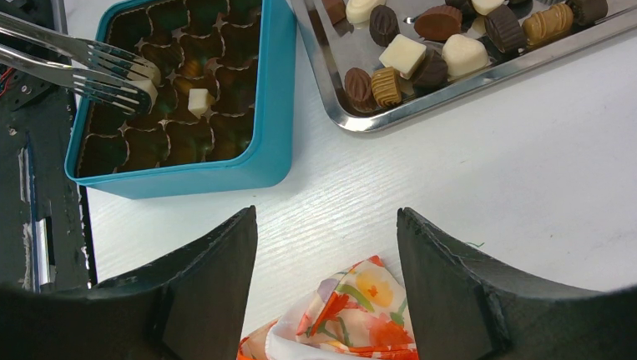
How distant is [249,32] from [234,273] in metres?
0.25

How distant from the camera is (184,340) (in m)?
0.08

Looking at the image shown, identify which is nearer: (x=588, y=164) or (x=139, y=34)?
(x=588, y=164)

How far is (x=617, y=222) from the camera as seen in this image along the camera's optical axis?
215mm

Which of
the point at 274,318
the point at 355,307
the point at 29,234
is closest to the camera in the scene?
the point at 355,307

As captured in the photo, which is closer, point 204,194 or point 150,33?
point 204,194

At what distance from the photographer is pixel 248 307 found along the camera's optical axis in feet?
0.92

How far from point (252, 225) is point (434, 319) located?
7.3 centimetres

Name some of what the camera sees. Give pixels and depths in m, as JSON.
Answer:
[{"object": "white chocolate", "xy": [148, 85], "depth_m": 0.298}, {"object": "teal box", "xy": [270, 97], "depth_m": 0.274}]

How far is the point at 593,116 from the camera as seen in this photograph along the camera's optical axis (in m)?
0.24

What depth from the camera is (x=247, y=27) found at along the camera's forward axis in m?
0.31

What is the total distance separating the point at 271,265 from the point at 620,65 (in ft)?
0.95

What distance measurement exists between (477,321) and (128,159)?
12.41 inches

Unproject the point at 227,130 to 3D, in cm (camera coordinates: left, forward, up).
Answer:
(7.2, 29.0, 4.0)

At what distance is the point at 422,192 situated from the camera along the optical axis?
261 millimetres

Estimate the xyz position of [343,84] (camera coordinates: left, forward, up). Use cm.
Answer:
(-2.1, 30.5, 8.1)

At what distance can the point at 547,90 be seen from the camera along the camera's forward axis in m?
0.25

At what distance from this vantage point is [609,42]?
0.808 ft
